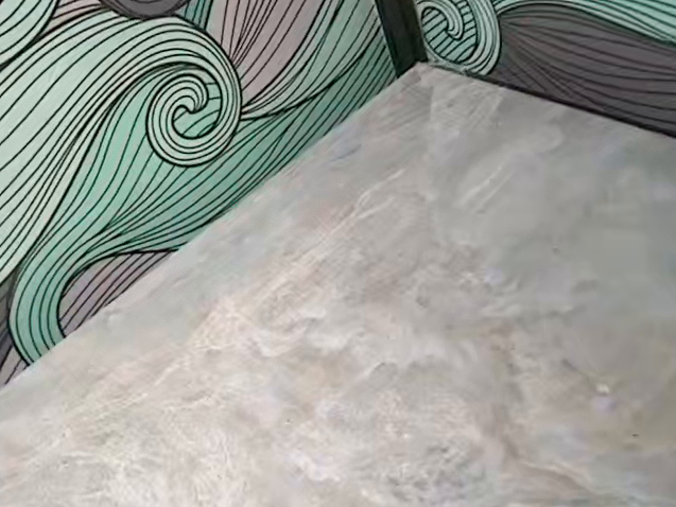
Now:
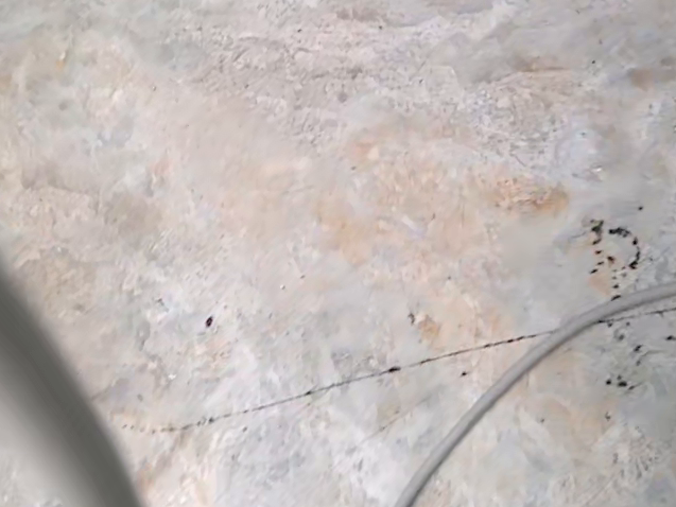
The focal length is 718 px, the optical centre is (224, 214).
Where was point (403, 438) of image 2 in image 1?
out of view
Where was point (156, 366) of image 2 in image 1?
out of view
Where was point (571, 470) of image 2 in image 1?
out of view
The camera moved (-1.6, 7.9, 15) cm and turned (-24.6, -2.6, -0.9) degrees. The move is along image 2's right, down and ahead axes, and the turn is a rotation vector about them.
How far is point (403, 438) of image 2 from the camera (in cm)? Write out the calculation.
Same point in image 1: out of view, so can't triangulate
Depth by eye: about 25.3 cm
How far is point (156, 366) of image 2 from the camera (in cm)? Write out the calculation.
Same point in image 1: out of view, so can't triangulate
Depth by eye: about 30.8 cm
